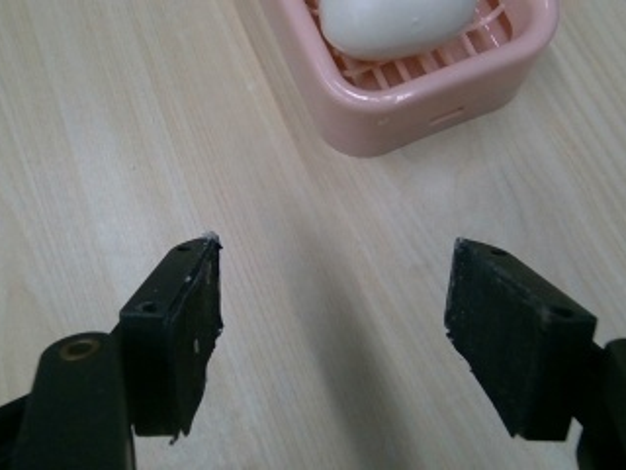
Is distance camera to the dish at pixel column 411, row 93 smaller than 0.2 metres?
Yes.
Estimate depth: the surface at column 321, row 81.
About 14.2 centimetres.
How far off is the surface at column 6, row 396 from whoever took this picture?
About 15.2 centimetres.
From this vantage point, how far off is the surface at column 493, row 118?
About 17.0 centimetres.
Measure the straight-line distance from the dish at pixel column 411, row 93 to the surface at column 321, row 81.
About 3.0 centimetres.
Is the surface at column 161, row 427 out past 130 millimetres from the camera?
No.
